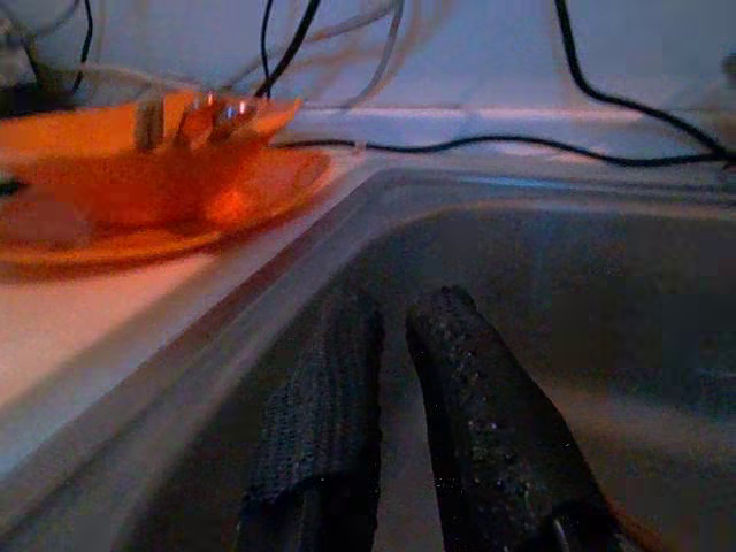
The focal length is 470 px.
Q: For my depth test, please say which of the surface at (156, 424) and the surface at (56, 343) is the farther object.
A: The surface at (56, 343)
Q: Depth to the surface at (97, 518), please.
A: 115 mm
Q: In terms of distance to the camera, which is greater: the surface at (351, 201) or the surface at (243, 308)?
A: The surface at (351, 201)
